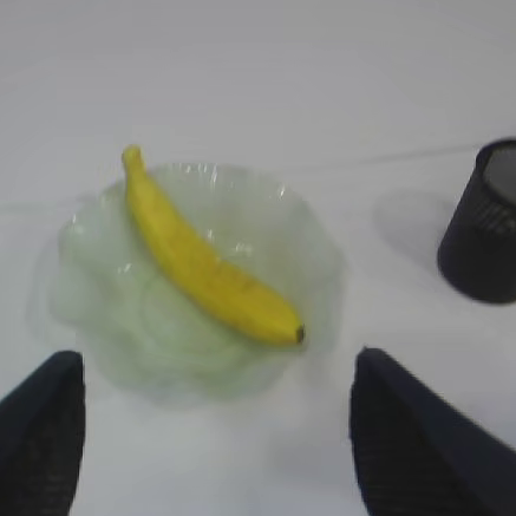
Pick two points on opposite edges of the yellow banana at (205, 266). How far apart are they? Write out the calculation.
Physical size ≈ 18.0 cm
Opposite edges: (126, 184), (281, 344)
Apparent size = √((281 − 126)² + (344 − 184)²) = 223 px
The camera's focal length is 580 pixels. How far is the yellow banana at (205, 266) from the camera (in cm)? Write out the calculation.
Depth = focal length × physical size / apparent size = 580 × 18.0 / 223 = 46.8 cm
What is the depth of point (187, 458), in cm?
39.3
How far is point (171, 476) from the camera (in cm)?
38.5
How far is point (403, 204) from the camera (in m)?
0.554
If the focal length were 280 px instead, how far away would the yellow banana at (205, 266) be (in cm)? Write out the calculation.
Depth = focal length × physical size / apparent size = 280 × 18.0 / 223 = 22.6 cm
